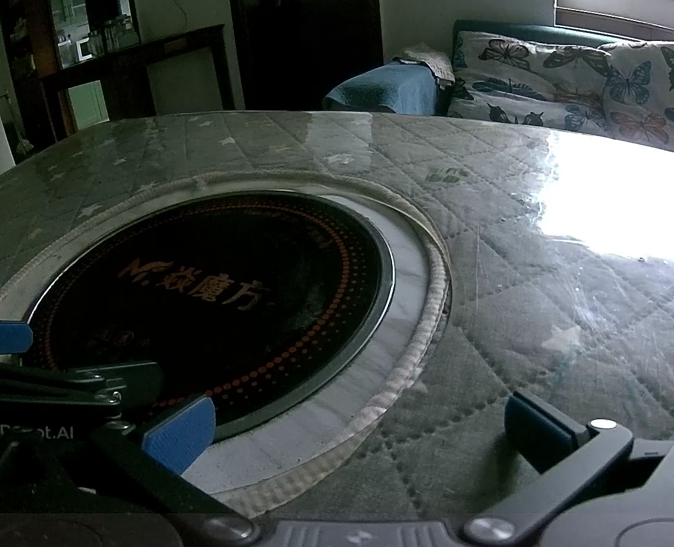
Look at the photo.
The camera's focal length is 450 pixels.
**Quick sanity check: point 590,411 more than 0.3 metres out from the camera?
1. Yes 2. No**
2.

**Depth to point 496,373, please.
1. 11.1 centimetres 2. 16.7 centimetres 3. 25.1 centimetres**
2.

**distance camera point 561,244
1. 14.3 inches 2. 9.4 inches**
2.

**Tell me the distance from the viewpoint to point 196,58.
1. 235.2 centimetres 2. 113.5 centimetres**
1.

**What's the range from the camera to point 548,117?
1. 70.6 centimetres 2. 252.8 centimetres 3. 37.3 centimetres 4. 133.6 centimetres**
4.

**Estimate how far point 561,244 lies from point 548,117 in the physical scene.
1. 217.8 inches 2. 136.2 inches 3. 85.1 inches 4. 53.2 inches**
4.

